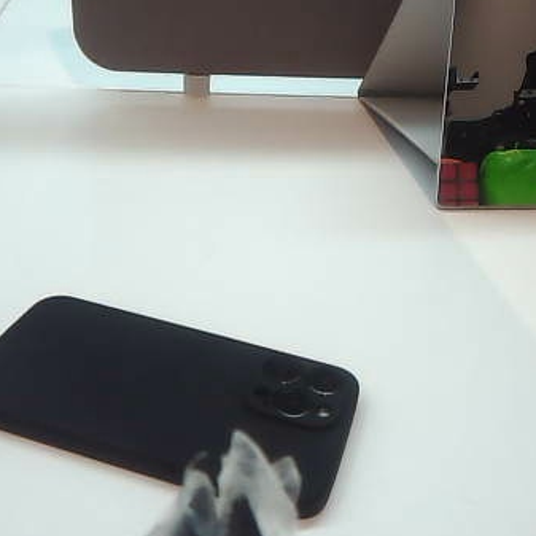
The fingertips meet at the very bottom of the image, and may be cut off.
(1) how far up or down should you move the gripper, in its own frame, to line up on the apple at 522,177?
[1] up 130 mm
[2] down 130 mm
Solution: 2
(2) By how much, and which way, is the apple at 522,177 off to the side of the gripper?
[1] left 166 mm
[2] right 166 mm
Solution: 2
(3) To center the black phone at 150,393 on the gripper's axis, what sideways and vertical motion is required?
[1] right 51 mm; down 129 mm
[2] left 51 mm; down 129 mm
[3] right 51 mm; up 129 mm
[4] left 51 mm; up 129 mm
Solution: 2
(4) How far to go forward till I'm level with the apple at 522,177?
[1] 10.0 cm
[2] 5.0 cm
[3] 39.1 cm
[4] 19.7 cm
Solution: 3
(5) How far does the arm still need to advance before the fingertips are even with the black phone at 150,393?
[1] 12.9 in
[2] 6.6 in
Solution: 2
